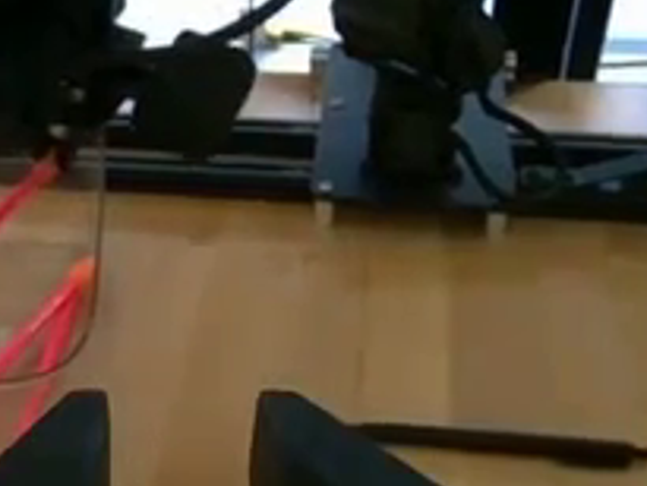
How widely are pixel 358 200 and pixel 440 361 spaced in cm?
13.3

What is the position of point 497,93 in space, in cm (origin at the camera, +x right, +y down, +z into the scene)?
(11.8, -10.7, 77.8)

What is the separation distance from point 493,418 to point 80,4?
0.982ft

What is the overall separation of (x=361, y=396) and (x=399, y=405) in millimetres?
20

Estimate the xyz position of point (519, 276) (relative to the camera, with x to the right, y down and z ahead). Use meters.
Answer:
(0.112, 0.020, 0.650)

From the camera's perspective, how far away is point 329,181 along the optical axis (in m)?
0.68

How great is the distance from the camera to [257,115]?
2.517 feet

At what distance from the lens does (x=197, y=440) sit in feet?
1.74

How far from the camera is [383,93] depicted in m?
0.67

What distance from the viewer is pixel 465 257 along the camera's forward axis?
2.172 feet

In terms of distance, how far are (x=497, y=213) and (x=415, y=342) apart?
0.12 metres

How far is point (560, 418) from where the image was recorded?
1.832 ft

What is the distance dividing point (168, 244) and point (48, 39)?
26.3cm

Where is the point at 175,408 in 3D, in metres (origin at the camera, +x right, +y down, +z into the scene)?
(-0.080, 0.089, 0.546)

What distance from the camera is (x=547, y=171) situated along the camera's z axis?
2.310 feet

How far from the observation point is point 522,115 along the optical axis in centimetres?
79.8

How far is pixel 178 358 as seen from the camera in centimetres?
57.5
